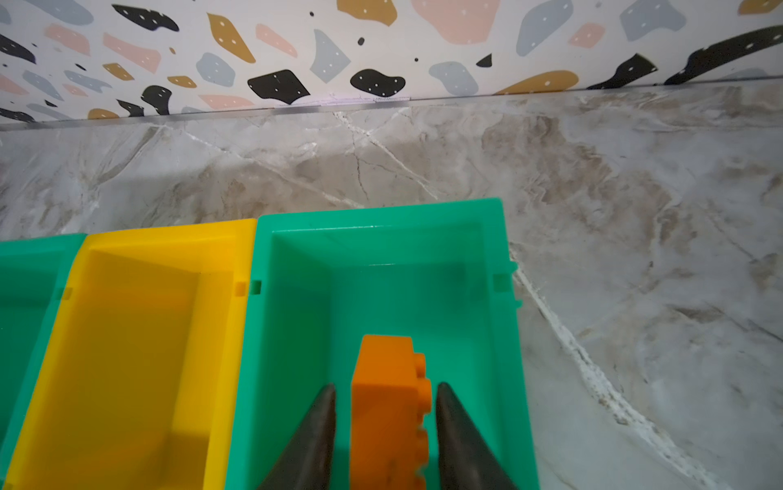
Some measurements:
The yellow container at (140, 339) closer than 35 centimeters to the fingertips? Yes
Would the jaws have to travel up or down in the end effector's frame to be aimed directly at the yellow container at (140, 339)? Down
